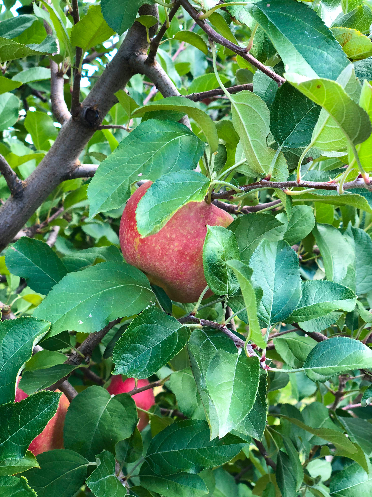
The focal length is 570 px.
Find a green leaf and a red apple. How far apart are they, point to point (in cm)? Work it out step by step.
Green leaf: pixel (95, 297), depth ~ 36.0 cm
Red apple: pixel (172, 247), depth ~ 38.4 cm
Offset in the image plane ~ 5.7 cm
Depth offset = 38.4 - 36.0 = 2.4 cm
Distance = sqrt(offset in the image plane**2 + depth offset**2) = sqrt(5.7**2 + 2.4**2) = 6.2 cm
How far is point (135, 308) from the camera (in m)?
0.37
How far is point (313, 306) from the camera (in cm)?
36.4
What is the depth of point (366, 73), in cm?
38.5
